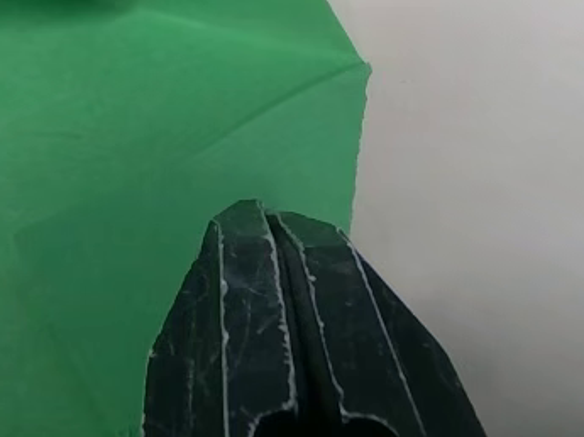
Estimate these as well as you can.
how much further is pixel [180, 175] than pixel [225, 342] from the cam 0.05 m.
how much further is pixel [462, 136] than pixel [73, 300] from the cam 0.02 m.
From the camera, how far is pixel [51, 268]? 0.10 m.
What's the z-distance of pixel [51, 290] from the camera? 0.10 m.
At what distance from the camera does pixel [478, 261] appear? 0.11 m.
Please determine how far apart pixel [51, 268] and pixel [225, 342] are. 0.05 m.
